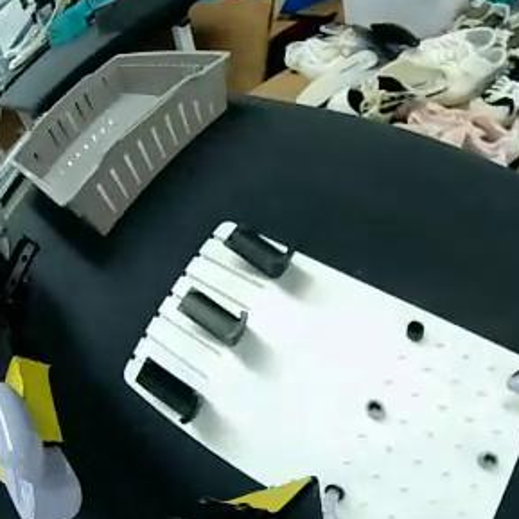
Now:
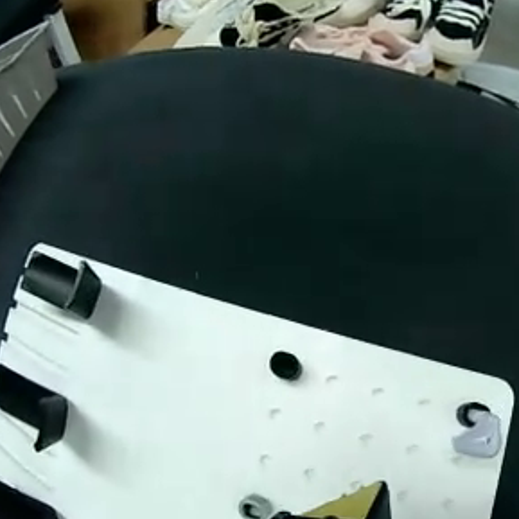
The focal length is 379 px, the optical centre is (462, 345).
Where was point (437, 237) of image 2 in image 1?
[512, 277]
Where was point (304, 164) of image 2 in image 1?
[434, 218]
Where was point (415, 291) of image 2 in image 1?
[496, 306]
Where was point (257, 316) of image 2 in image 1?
[397, 301]
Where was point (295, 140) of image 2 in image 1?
[428, 202]
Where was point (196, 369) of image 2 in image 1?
[354, 322]
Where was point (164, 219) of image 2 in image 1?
[336, 232]
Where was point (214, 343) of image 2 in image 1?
[369, 310]
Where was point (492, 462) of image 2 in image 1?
out of view
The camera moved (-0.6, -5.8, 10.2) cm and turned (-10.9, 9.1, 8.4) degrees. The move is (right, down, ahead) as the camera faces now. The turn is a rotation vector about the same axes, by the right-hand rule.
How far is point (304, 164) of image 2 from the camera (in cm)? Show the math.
Match in image 1: (434, 218)
Lens distortion: too large to triangulate
Depth: about 17.4 cm
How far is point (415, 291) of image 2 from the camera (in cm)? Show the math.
Match in image 1: (496, 306)
Lens distortion: small
Without the rotation = (496, 306) rotated by (10.9, -9.1, -8.4) degrees = (424, 231)
Disparity in y = 231 - 291 = -60 px
Pixels from centre = 231 - 345 = -114 px
Depth = (focal length * move down - pixels from centre * move ahead) / disparity = (379 * (-5.8) - (-114) * 10.2) / (-60) = (-2198.2 - (-1162.8)) / (-60) = -1035.4 / (-60) = 17.3 cm
